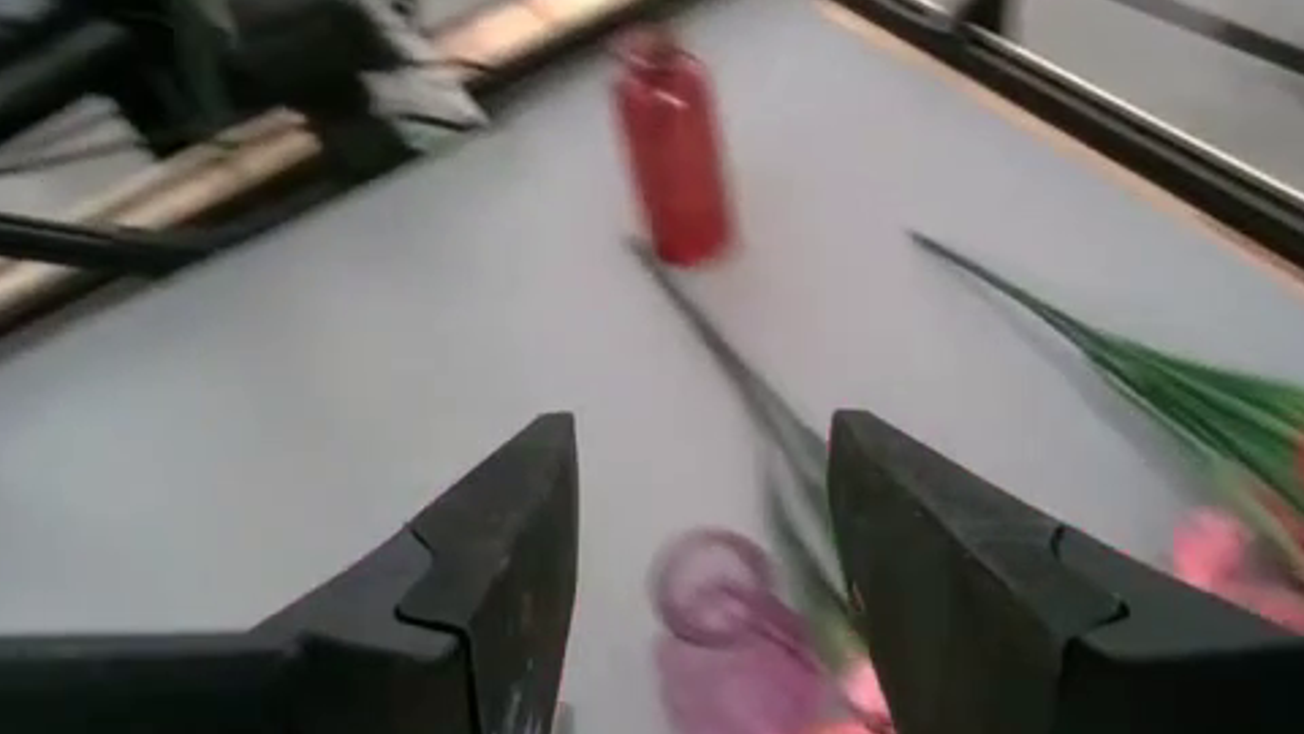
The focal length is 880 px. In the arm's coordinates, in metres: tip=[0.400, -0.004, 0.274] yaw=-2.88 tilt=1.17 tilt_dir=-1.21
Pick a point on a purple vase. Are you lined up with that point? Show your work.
Purple vase: pixel (721, 602)
Spot straight below the gripper: below the image
Offset right in the image ≈ -0.018 m
Offset up in the image ≈ 0.064 m
Image right, in the arm's axes = (cos(yaw), sin(yaw)) = (cos(-2.88), sin(-2.88)) = (-0.966, -0.259)
Image up, in the arm's axes = (-sin(yaw), cos(yaw)) = (0.259, -0.966)
Move = offset right * image right + offset up * image up = -0.018 * (-0.966, -0.259) + 0.064 * (0.259, -0.966) = (0.034, -0.057) m
Target = tip + move = (0.400, -0.004) + (0.034, -0.057) = (0.434, -0.061) m
Distance to move = sqrt(0.034^2 + (-0.057)^2) = 0.066 m
Lined up (within 0.02 m)? 0.066 >= 0.02, so no
